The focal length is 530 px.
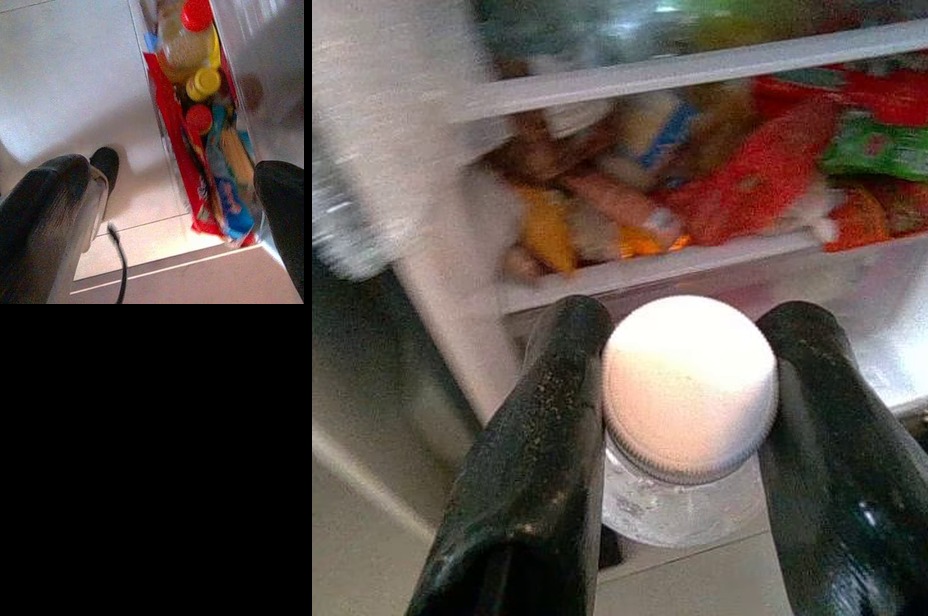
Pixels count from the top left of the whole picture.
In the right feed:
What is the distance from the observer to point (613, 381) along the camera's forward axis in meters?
0.081

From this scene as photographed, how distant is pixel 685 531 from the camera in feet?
0.349

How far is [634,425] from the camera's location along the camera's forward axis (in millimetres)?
78

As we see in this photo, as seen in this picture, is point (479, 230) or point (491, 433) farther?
point (479, 230)

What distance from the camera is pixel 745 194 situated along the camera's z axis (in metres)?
0.560

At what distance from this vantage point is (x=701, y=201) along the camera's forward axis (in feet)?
1.903

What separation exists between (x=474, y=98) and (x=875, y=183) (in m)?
0.449

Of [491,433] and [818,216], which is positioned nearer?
[491,433]

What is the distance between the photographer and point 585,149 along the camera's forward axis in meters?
0.542

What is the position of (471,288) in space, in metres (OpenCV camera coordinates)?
(-0.123, -0.017, 0.444)

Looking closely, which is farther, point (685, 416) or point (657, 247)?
point (657, 247)

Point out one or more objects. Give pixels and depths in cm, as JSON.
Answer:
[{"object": "white cap", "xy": [689, 385], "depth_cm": 7.9}]

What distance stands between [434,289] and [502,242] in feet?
0.603

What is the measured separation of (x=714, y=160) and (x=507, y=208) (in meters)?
0.230

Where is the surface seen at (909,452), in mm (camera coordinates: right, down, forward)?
(35, 17, 61)

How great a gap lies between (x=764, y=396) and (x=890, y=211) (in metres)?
0.593

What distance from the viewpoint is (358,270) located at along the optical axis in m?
0.308

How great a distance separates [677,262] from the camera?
0.591 metres
